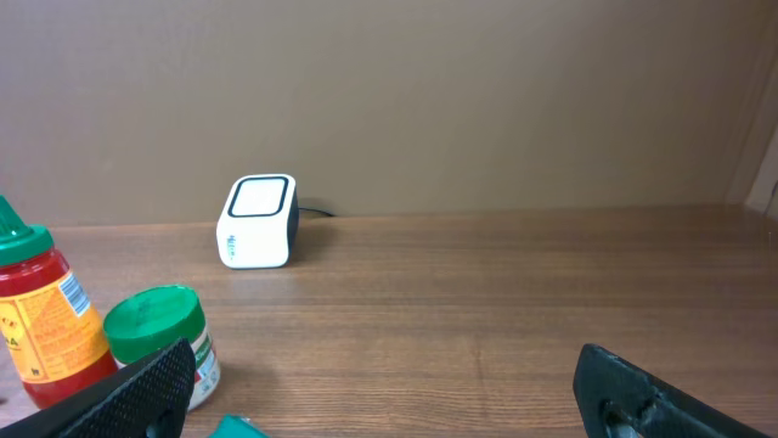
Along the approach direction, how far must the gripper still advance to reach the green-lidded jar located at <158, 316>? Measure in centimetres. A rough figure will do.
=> Estimated 16 cm.
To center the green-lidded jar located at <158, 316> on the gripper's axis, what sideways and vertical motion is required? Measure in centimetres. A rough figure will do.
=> The gripper should go 17 cm left and 11 cm down.
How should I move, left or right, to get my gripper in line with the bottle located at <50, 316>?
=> Left for the bottle located at <50, 316>.
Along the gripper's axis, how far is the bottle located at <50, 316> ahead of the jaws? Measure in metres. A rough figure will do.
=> 0.14 m forward.
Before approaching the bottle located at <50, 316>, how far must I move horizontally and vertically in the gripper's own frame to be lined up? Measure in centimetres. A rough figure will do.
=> The in-plane displacement from the gripper axis to the bottle located at <50, 316> amounts to 23 cm left and 10 cm down.
